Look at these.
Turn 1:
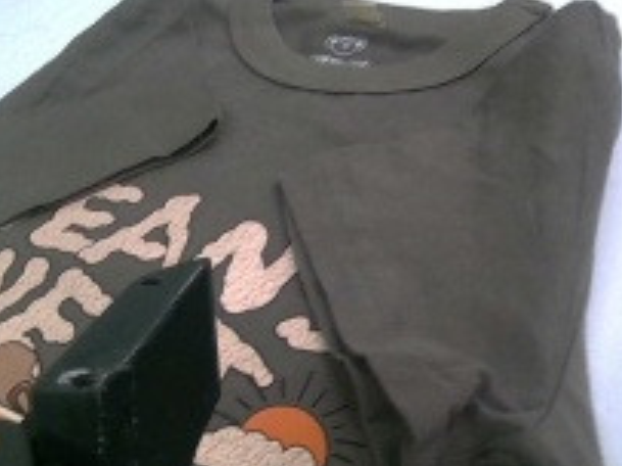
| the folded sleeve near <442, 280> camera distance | 194mm |
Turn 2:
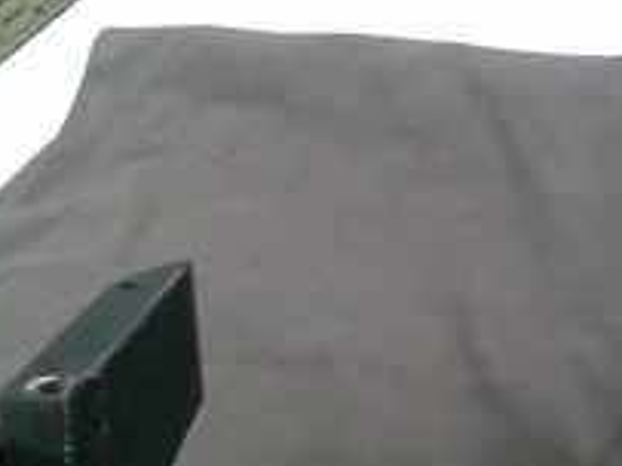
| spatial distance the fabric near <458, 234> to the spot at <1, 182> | 228mm |
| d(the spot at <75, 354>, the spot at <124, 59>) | 247mm |
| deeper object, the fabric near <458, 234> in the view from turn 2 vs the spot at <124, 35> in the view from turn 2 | the spot at <124, 35> in the view from turn 2 |
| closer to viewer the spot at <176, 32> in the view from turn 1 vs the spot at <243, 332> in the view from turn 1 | the spot at <243, 332> in the view from turn 1 |
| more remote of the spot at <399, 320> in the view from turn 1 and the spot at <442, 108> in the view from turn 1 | the spot at <442, 108> in the view from turn 1 |
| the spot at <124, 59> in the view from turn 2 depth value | 301mm |
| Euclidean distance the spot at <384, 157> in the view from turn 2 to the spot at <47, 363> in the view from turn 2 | 153mm |
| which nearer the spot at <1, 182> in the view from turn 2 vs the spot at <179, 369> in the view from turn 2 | the spot at <179, 369> in the view from turn 2 |
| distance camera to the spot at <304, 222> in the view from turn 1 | 219mm |
